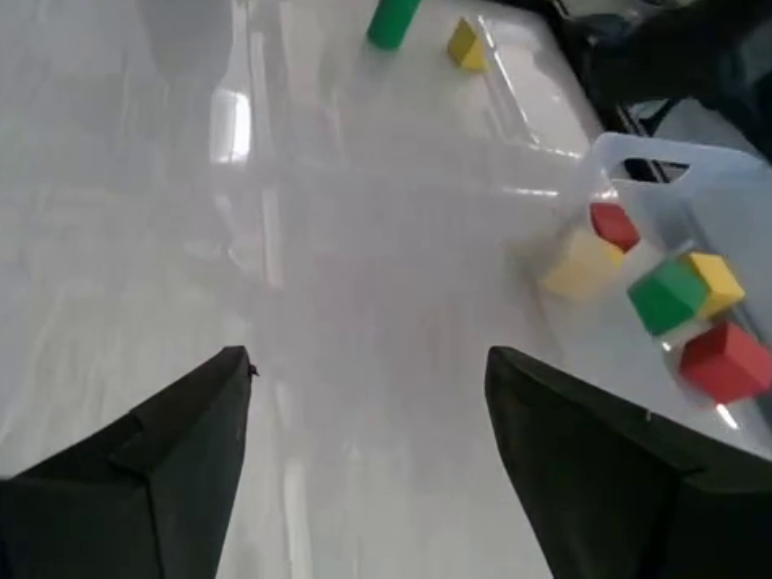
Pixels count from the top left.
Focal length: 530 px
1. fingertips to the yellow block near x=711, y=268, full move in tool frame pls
right by 24.3 cm, down by 5.0 cm, forward by 22.1 cm
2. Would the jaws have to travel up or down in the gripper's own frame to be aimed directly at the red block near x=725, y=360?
down
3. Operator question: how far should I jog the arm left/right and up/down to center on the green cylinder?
right by 4.7 cm, up by 9.9 cm
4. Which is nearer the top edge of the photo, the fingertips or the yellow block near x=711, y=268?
the yellow block near x=711, y=268
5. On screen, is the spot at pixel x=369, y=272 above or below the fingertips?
above
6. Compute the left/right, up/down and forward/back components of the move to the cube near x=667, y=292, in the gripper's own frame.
right by 20.4 cm, down by 5.9 cm, forward by 20.0 cm
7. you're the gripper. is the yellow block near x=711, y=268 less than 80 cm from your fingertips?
yes
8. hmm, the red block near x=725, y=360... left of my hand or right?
right
